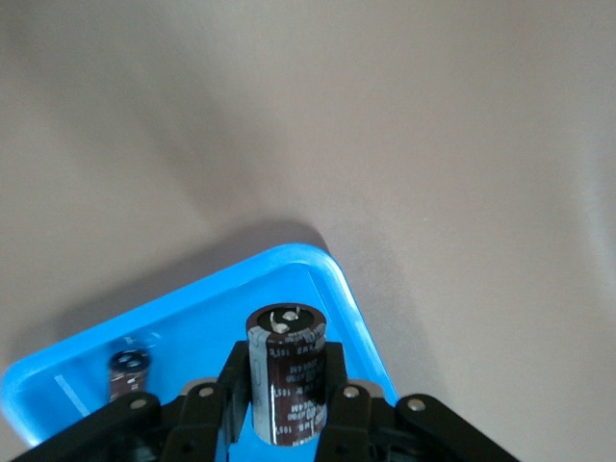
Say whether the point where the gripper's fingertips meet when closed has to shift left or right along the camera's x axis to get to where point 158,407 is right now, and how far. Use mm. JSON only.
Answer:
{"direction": "left", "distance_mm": 36}

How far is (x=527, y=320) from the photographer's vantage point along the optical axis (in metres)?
0.318

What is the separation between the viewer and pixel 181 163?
0.850ft

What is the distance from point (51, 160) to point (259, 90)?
0.149 meters

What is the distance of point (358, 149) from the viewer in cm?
26.7

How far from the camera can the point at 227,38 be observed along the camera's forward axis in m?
0.241

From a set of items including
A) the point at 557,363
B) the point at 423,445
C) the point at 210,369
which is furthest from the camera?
the point at 557,363

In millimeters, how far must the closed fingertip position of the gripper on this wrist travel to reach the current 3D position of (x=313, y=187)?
145

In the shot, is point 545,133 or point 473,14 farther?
point 545,133

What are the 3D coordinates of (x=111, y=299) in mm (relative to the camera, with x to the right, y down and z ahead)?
(-152, 49, 281)

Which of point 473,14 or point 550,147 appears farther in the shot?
point 550,147

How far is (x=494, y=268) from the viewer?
30.1cm

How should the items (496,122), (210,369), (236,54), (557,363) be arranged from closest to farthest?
(236,54) → (496,122) → (210,369) → (557,363)

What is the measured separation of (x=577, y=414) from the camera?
35.0cm

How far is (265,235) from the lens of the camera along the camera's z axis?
0.278 meters

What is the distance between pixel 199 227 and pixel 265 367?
164mm

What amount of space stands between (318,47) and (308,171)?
8.2 centimetres

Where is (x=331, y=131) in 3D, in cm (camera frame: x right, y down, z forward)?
(1.4, -7.3, 26.2)

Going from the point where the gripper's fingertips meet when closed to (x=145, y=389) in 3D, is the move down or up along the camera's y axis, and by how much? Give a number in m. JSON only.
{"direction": "down", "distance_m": 0.055}

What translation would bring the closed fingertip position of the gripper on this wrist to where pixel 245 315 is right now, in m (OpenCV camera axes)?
(-0.040, 0.000, 0.126)

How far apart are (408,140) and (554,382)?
26.4cm

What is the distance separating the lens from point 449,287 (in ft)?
0.992

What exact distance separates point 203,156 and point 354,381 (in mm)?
191

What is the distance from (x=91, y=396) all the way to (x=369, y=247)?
0.822 ft

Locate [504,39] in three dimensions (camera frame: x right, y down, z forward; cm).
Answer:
(13.4, -13.5, 25.5)

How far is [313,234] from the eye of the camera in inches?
11.05

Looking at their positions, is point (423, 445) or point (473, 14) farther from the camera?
point (473, 14)
